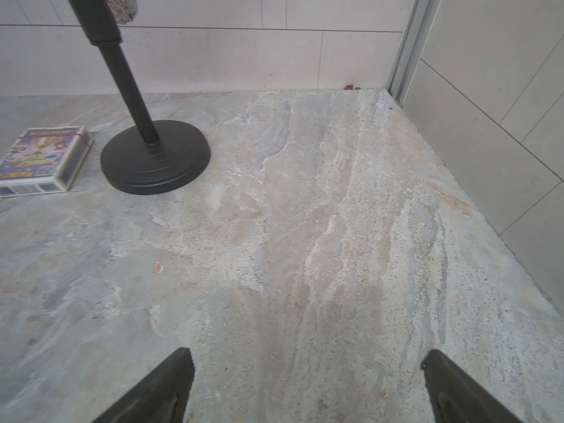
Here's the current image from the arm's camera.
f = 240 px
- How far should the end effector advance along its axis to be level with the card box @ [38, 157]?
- roughly 19.0 centimeters
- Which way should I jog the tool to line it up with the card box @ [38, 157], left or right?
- left
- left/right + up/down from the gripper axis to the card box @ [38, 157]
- 28.6 centimeters left, 3.6 centimeters up
